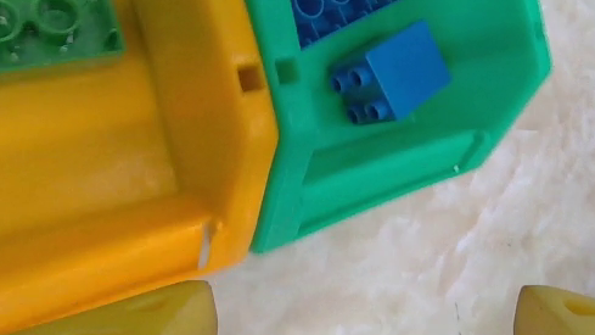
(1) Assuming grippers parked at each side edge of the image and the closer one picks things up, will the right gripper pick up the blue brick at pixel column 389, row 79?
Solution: Yes.
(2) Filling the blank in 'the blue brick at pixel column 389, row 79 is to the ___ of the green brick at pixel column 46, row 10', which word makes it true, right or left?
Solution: Right.
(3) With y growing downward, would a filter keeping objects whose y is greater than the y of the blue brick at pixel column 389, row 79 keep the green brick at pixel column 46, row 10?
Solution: No.
